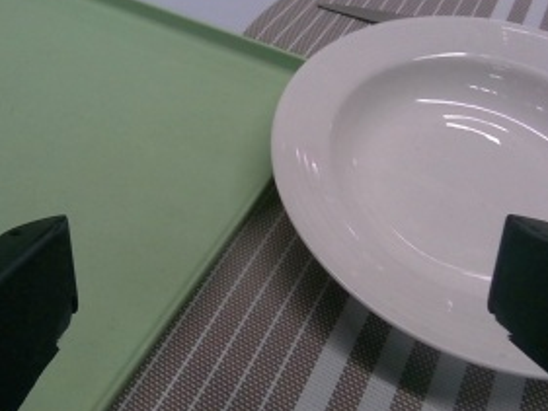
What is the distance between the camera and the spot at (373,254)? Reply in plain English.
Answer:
190 mm, roughly.
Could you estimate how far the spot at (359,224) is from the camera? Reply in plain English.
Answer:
The depth is 198 mm.
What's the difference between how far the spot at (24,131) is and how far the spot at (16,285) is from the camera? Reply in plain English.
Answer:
About 192 mm further away.
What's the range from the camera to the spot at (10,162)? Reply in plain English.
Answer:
Depth: 244 mm.
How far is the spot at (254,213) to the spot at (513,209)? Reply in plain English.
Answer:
Estimated: 133 mm.
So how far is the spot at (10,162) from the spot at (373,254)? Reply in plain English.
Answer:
Looks like 215 mm.
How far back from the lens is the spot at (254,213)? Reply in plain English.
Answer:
About 230 mm.
